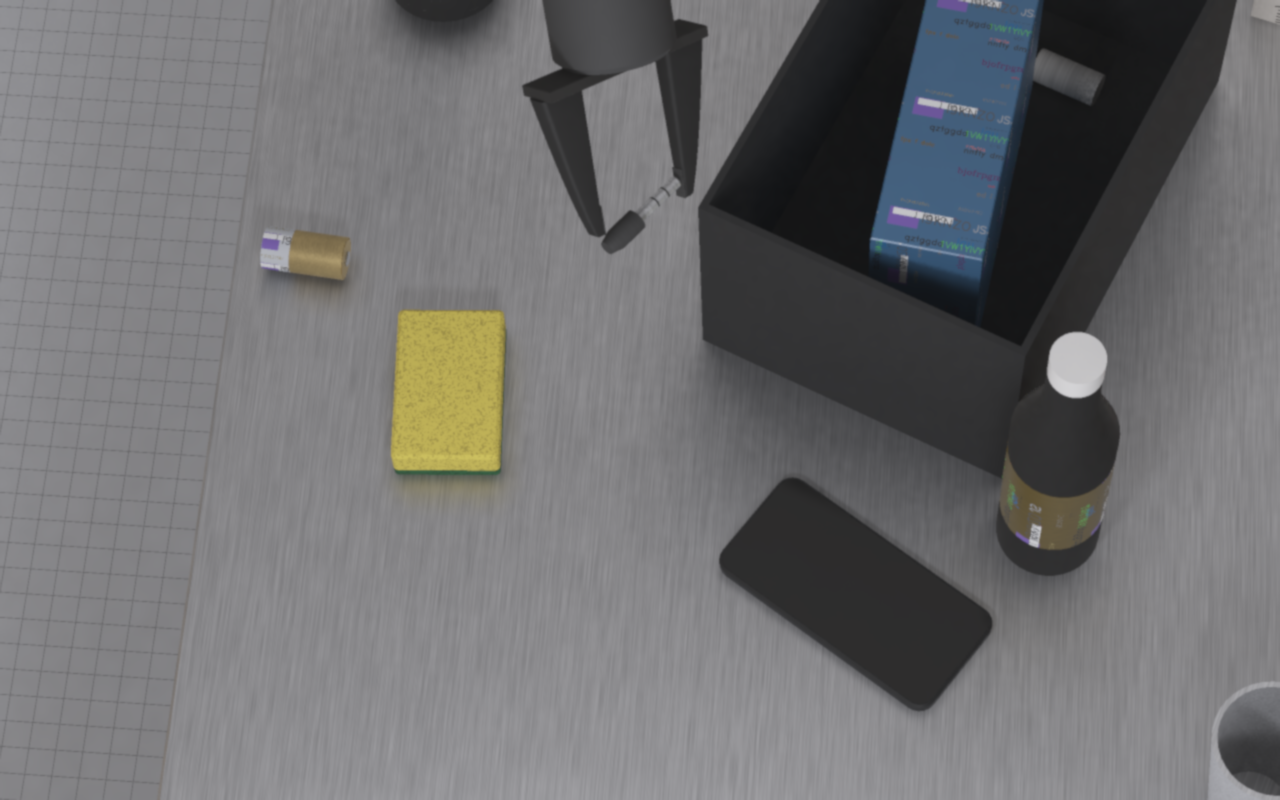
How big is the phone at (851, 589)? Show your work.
Physical size: about 15.1 cm
Opposite edges: (751, 517), (961, 669)
Size in the image = sqrt((961 - 751)^2 + (669 - 517)^2) = 259 px
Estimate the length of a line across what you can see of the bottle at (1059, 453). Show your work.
Physical size: about 5.9 cm
Opposite edges: (1007, 445), (1114, 462)
Size in the image = sqrt((1114 - 1007)^2 + (462 - 445)^2) = 108 px
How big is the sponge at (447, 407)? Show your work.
Physical size: about 10.0 cm
Opposite edges: (445, 474), (452, 310)
Size in the image = sqrt((452 - 445)^2 + (474 - 310)^2) = 164 px
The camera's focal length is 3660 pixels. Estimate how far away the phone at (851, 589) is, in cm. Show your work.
Distance = focal length * physical size / size in the image = 3660 * 15.1 / 259 = 213.4 cm
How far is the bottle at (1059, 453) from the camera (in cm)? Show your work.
Distance = focal length * physical size / size in the image = 3660 * 5.9 / 108 = 199.9 cm
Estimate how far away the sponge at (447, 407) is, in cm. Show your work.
Distance = focal length * physical size / size in the image = 3660 * 10.0 / 164 = 223.2 cm
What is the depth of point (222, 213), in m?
3.12
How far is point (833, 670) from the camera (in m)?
2.09
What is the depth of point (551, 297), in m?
2.20
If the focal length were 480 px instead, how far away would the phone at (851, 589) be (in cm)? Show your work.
Distance = focal length * physical size / size in the image = 480 * 15.1 / 259 = 28.0 cm
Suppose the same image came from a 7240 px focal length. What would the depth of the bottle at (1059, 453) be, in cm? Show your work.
Distance = focal length * physical size / size in the image = 7240 * 5.9 / 108 = 395.5 cm
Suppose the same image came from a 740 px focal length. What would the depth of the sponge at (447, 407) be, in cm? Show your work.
Distance = focal length * physical size / size in the image = 740 * 10.0 / 164 = 45.1 cm
